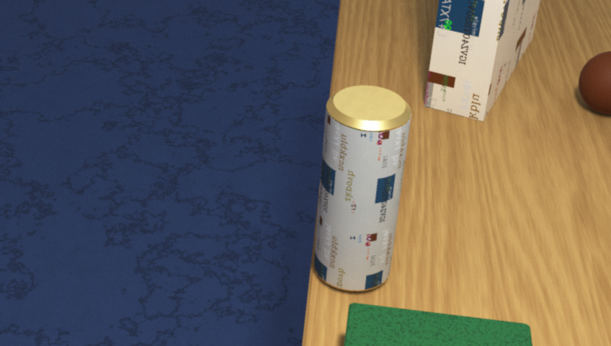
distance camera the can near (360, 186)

58.8 cm.

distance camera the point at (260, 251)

171.4 cm.

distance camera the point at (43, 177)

187.0 cm.

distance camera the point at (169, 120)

207.9 cm.

